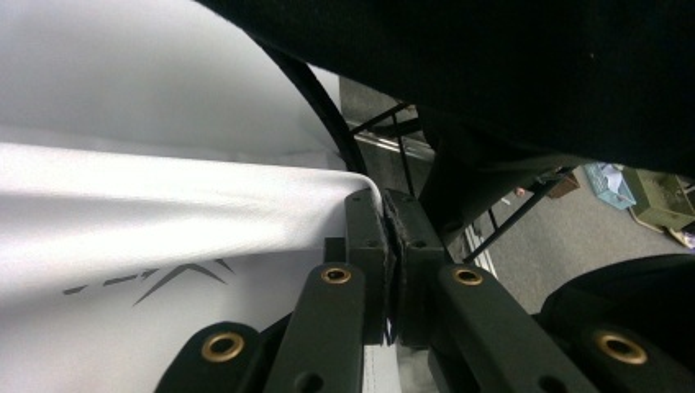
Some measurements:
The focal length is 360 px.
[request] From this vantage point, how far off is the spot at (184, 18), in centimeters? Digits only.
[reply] 22.1
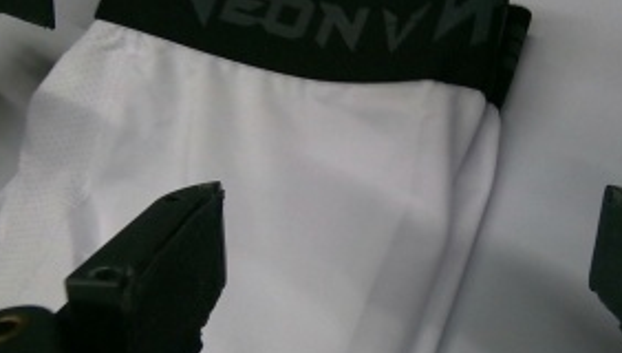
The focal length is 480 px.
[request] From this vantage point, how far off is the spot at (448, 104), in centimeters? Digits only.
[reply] 12.5
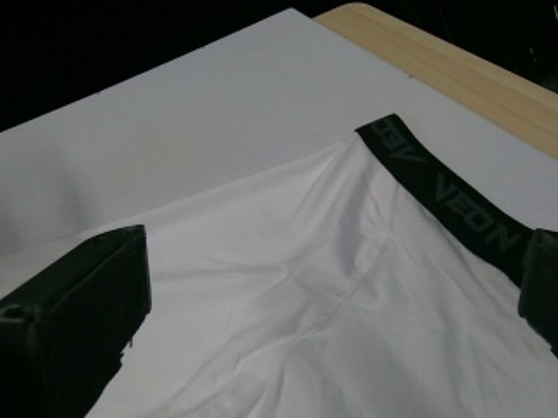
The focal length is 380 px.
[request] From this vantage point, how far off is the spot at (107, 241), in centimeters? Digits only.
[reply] 7.9
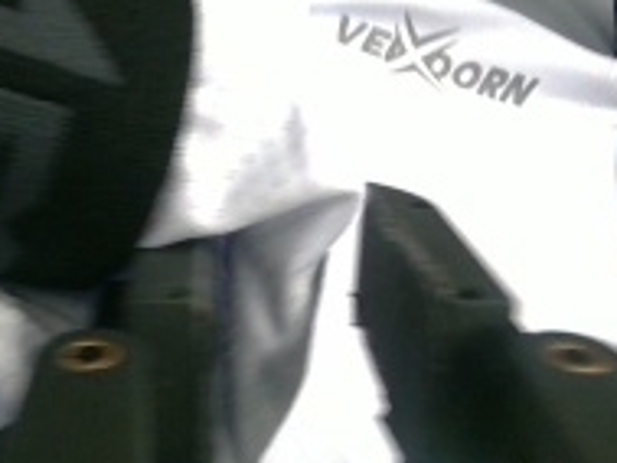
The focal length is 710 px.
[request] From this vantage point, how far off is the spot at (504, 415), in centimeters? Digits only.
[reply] 7.2
